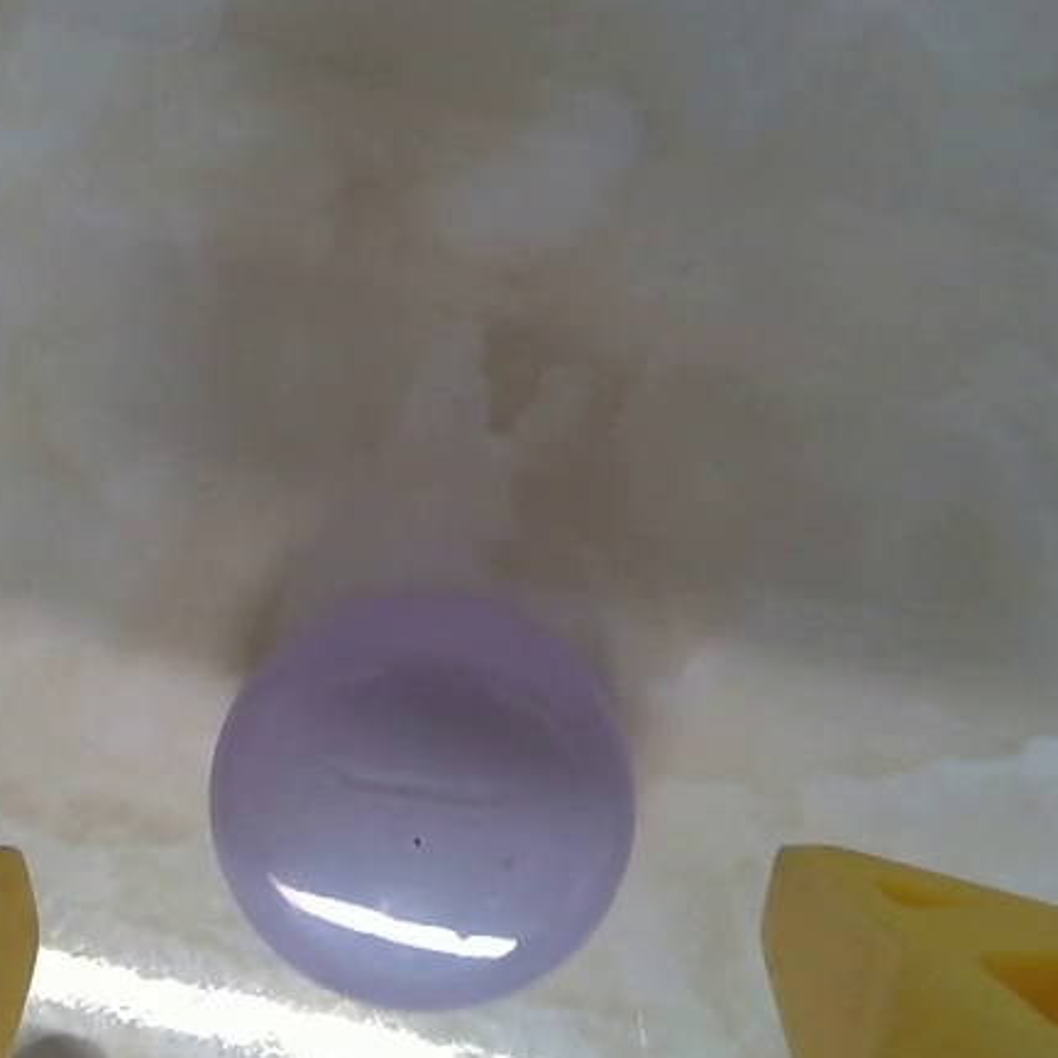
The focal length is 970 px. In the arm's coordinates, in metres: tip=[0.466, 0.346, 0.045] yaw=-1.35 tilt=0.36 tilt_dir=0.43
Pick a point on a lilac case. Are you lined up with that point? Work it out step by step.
Lilac case: at (423, 795)
Where the gripper would land: (407, 844)
Gap right in the picture ≈ 0.002 m
Gap up in the picture ≈ 0.006 m
Picture right, in the arm's axes = (cos(yaw), sin(yaw)) = (cos(-1.35), sin(-1.35)) = (0.219, -0.976)
Picture up, in the arm's axes = (-sin(yaw), cos(yaw)) = (0.976, 0.219)
Move = gap right * picture right + gap up * picture up = 0.002 * (0.219, -0.976) + 0.006 * (0.976, 0.219) = (0.006, -0.001) m
New position = tip + move = (0.466, 0.346) + (0.006, -0.001) = (0.472, 0.345) m
Distance to move = sqrt(0.006^2 + (-0.001)^2) = 0.006 m
Lined up (within 0.02 m)? 0.006 < 0.02, so yes
